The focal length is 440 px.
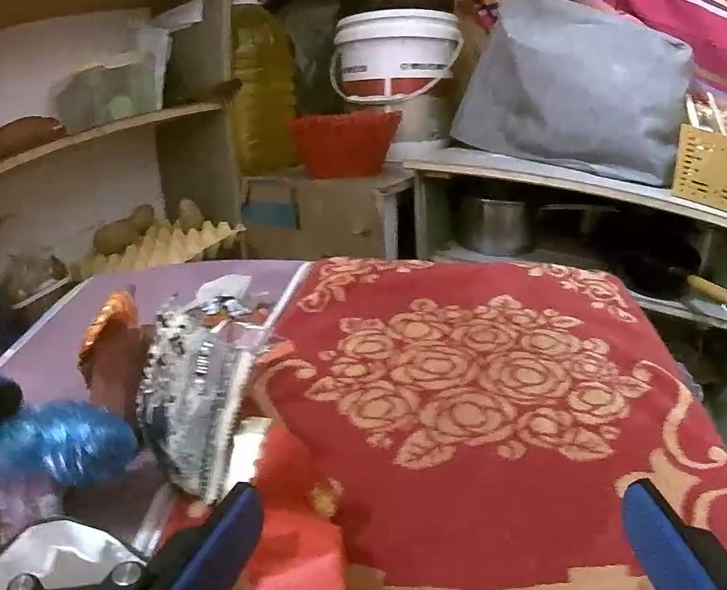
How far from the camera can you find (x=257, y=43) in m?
0.855

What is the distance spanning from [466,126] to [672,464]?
0.868 metres

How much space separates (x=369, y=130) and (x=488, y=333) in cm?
57.0

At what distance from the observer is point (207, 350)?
0.695 ft

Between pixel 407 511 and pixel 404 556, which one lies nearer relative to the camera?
pixel 404 556

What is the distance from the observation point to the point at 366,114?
0.799 meters

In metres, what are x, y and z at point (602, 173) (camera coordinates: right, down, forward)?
(0.415, -0.234, 0.680)

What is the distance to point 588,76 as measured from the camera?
0.631 meters

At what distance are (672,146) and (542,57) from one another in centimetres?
28.4

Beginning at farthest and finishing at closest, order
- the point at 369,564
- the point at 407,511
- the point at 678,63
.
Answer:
1. the point at 678,63
2. the point at 407,511
3. the point at 369,564

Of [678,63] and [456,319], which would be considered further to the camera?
[678,63]

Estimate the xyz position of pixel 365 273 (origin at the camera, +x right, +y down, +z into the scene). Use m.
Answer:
(0.002, -0.021, 0.436)

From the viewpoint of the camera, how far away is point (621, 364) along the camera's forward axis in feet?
0.916

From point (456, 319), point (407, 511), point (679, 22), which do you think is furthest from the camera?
point (679, 22)

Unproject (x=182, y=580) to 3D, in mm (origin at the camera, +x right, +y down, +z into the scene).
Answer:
(-38, 53, 66)

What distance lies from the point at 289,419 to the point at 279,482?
0.359 ft

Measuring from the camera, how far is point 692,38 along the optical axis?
0.644m

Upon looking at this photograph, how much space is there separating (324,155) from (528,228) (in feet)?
1.419

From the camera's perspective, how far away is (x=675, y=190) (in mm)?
581

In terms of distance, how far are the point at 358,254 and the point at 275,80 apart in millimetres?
512

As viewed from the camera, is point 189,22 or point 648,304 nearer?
point 648,304

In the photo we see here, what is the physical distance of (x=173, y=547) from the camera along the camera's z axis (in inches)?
2.98

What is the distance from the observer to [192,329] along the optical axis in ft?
0.753
